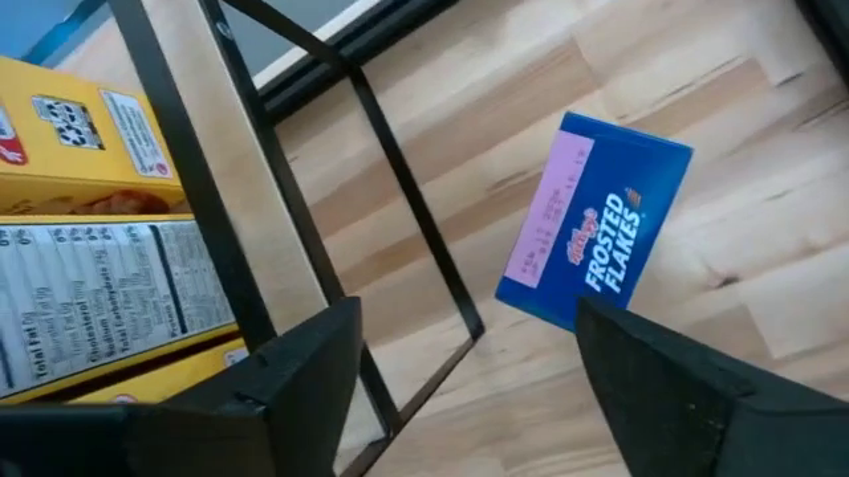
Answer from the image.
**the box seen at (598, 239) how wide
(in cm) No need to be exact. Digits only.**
4

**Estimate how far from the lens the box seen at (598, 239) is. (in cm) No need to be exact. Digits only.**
15

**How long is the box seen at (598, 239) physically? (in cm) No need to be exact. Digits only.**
7

